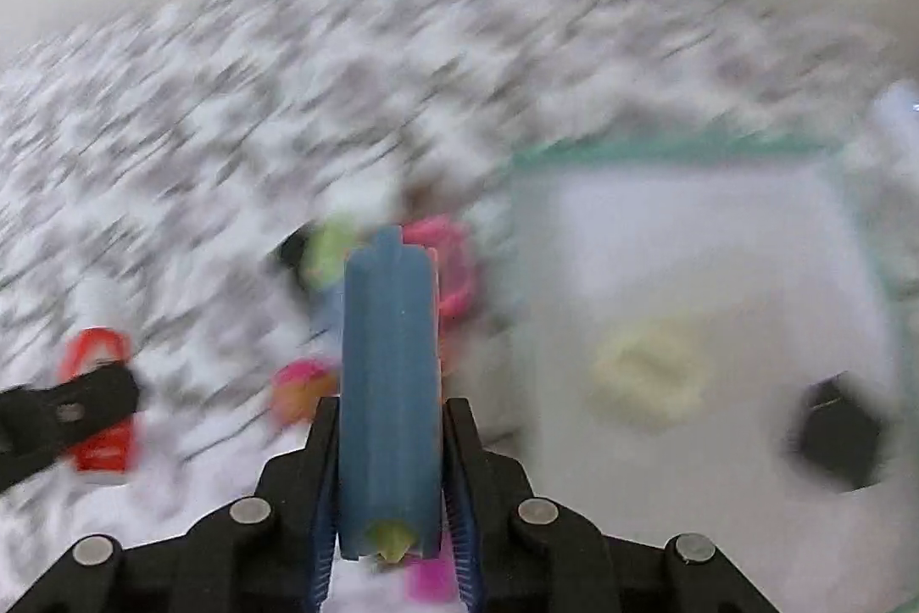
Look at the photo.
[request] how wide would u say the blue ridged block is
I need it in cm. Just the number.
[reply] 2.0
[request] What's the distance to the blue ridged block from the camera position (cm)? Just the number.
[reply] 10.2
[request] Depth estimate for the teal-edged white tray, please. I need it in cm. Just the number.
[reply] 25.5
